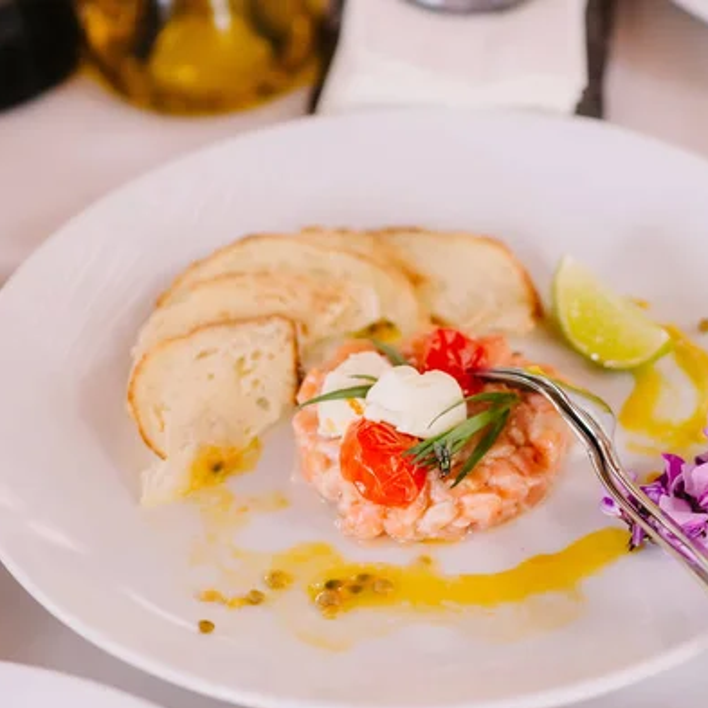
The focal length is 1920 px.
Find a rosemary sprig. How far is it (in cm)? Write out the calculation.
Position in the image: (465, 435)
Edge pixels: (424, 467), (519, 397)
Apparent size = sqrt((519 - 424)**2 + (467 - 397)**2) = 118 px
True size ~ 3.6 cm
Depth = focal length * true size / apparent size = 1920 * 3.6 / 118 = 58.6 cm
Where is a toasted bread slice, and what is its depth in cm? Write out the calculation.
Position in the image: (312, 267)
Edge pixels: (193, 263), (413, 289)
Apparent size = sqrt((413 - 193)**2 + (289 - 263)**2) = 222 px
True size ~ 7.6 cm
Depth = focal length * true size / apparent size = 1920 * 7.6 / 222 = 65.7 cm
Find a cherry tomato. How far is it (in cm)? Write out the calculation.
Position in the image: (381, 463)
Edge pixels: (348, 427), (413, 499)
Apparent size = sqrt((413 - 348)**2 + (499 - 427)**2) = 97 px
True size ~ 2.9 cm
Depth = focal length * true size / apparent size = 1920 * 2.9 / 97 = 57.4 cm
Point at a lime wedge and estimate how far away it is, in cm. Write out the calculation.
Position in the image: (604, 321)
Edge pixels: (553, 280), (654, 359)
Apparent size = sqrt((654 - 553)**2 + (359 - 280)**2) = 128 px
True size ~ 4.3 cm
Depth = focal length * true size / apparent size = 1920 * 4.3 / 128 = 64.5 cm
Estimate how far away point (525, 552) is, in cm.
57.2
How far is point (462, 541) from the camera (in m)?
0.578
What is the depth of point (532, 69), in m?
0.740
